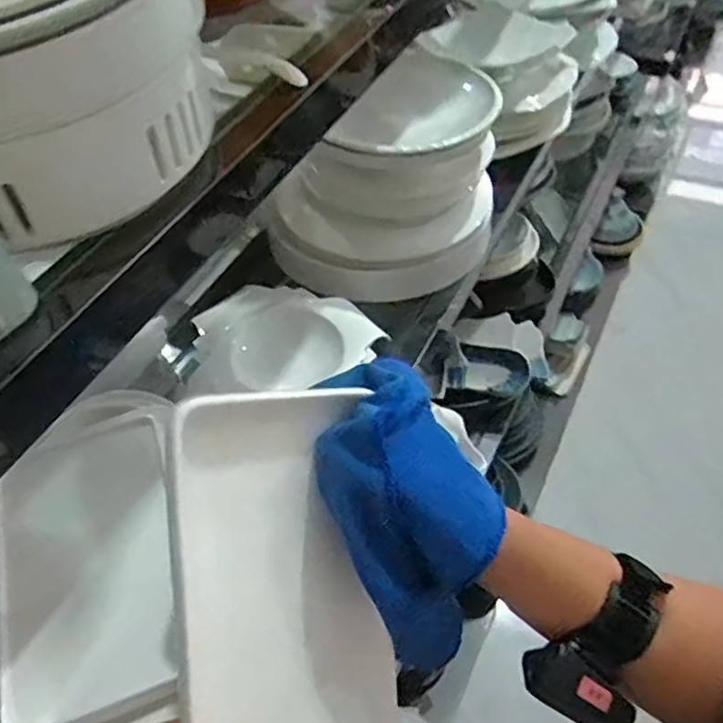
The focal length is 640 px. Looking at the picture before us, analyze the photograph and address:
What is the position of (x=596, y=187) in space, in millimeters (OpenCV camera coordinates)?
(759, -560, 2181)

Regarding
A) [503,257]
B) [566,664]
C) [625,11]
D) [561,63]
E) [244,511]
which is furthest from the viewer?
[625,11]

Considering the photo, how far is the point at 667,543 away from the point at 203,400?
203.2cm

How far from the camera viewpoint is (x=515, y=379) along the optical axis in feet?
3.833

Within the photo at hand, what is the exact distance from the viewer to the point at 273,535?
0.364 m

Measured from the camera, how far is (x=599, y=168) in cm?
215.2

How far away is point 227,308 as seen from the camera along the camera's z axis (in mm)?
844

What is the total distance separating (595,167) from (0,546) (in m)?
2.072

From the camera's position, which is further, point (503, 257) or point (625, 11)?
point (625, 11)

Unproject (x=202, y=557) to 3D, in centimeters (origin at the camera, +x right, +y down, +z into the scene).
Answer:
(-8.4, 10.4, 32.5)

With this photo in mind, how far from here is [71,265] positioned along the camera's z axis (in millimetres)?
432

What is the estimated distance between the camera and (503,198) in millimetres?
1208

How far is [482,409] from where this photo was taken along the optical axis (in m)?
1.184

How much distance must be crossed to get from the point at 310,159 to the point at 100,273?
1.519 ft

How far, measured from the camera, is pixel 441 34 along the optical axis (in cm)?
112.2

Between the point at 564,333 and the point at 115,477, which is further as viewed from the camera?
the point at 564,333

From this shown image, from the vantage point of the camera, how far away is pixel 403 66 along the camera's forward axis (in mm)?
875

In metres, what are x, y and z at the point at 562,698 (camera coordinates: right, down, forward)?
(0.124, 0.209, 0.391)

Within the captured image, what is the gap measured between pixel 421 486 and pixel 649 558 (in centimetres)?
193.5

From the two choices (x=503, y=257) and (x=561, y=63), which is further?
(x=503, y=257)

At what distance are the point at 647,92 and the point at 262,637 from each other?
2742mm

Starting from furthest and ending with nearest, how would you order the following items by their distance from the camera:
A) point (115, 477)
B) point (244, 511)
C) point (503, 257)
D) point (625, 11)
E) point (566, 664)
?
point (625, 11) → point (503, 257) → point (115, 477) → point (566, 664) → point (244, 511)

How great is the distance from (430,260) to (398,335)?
0.392 ft
